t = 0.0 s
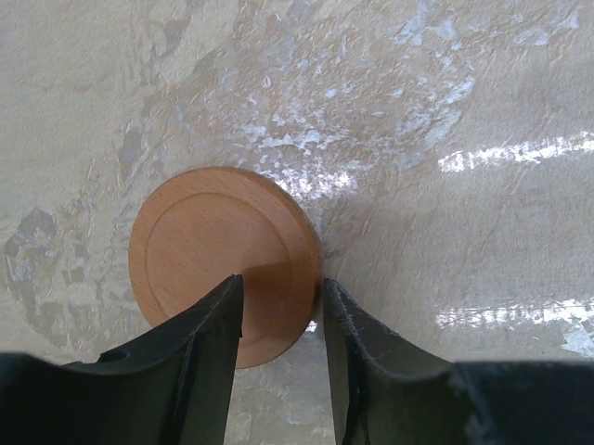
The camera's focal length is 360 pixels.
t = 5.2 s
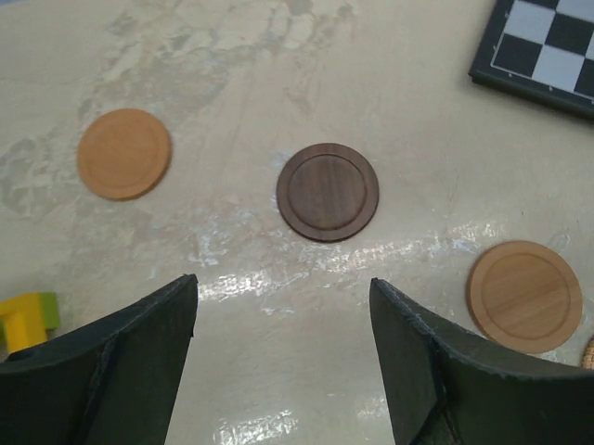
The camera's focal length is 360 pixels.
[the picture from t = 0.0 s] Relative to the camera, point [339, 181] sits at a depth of 6in.
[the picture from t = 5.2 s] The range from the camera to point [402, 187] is 13in.
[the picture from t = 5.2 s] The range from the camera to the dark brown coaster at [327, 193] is 13in.
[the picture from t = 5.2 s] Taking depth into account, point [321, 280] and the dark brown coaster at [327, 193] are 3in apart.
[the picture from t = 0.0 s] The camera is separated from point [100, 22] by 6in.
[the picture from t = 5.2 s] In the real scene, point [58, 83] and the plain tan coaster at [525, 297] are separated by 19in, point to point.
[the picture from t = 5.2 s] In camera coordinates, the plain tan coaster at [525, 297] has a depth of 11in.
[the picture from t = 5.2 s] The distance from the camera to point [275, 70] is 14in.
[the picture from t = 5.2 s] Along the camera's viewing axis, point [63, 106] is 14in out.
